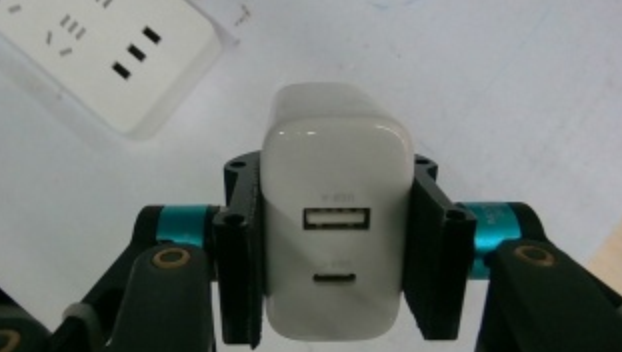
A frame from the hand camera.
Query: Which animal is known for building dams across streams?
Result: Beavers are known for building dams across streams.
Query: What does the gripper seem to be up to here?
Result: It seems to be gripping a white charger, perhaps to pick it up or move it.
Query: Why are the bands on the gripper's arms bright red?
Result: They aren't red; the bands on the gripper's arms are teal blue.
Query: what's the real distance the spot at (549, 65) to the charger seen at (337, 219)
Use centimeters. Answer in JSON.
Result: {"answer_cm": 27.1}
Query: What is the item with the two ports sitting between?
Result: It is between the two black jaws of the gripper.
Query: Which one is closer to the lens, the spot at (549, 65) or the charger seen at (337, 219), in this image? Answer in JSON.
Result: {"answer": "charger seen at (337, 219)"}
